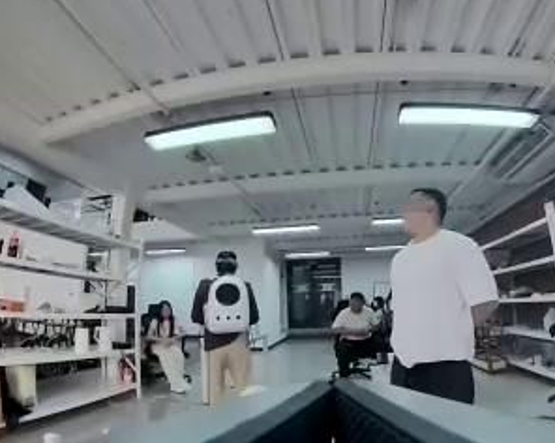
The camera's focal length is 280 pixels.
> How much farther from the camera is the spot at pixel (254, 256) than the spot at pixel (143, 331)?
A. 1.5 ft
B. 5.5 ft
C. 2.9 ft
B
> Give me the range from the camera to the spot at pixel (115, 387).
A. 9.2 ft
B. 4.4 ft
A
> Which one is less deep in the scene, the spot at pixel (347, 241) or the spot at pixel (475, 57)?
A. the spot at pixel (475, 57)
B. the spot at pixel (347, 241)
A
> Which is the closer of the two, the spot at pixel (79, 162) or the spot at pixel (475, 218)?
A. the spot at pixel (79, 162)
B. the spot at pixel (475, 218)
A
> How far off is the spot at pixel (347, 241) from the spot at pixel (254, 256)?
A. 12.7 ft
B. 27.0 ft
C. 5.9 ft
C
